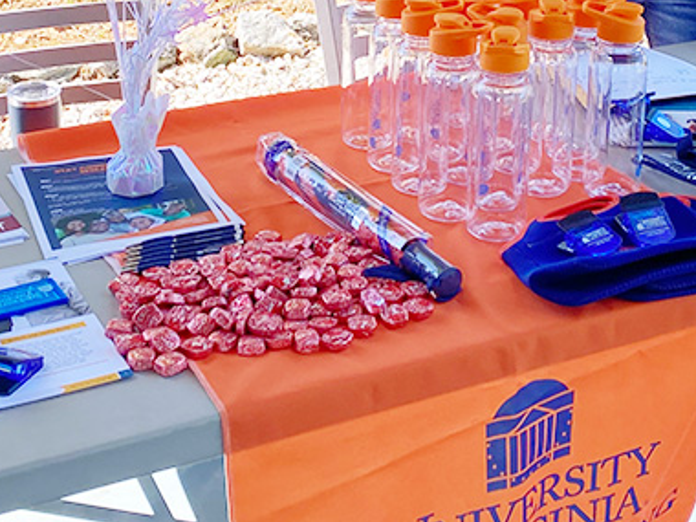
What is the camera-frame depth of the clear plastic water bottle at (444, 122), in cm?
177.8
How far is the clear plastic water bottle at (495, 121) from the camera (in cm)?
175.3
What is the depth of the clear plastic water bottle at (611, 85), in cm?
190.8
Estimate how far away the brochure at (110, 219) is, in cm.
175.6
